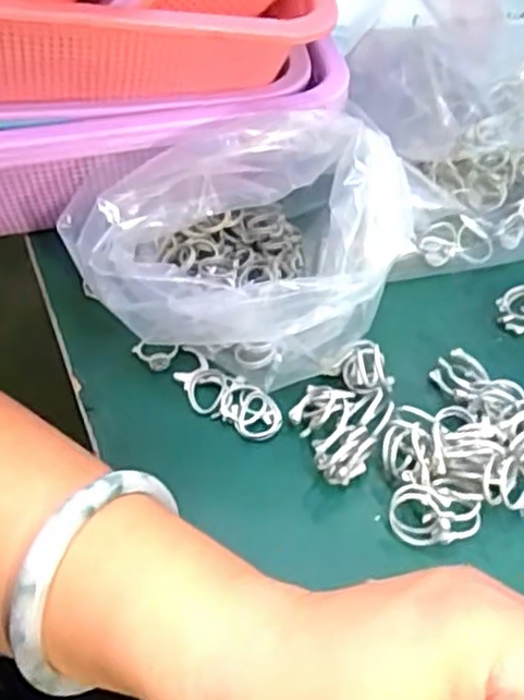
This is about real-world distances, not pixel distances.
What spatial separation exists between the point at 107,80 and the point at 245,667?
0.936 ft

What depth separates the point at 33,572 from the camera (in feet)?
0.74

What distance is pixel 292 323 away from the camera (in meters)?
0.34

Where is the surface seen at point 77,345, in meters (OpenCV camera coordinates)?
(-0.095, -0.003, 0.391)

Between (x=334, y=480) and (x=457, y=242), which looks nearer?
(x=334, y=480)

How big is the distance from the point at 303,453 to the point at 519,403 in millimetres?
103

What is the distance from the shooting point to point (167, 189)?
0.37 m

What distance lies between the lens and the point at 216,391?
1.229 feet

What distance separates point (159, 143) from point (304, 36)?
0.09m

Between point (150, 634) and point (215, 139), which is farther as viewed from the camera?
point (215, 139)

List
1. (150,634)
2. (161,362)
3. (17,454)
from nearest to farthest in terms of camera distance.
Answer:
(150,634), (17,454), (161,362)

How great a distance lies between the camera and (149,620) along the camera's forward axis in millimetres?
215

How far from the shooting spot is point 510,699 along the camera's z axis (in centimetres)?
18.0

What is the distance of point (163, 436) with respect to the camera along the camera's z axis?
0.36 meters

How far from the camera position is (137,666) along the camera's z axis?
214 millimetres

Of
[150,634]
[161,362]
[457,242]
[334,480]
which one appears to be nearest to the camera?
[150,634]

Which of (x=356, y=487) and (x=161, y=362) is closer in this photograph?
(x=356, y=487)

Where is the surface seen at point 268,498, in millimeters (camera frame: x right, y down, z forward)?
(3, 67, 345)

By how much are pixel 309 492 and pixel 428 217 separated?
6.16 inches

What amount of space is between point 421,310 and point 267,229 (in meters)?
0.10

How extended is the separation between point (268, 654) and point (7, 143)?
0.27 metres

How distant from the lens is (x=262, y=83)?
0.39 m

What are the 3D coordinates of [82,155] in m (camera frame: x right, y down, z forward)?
(-0.090, -0.097, 0.368)
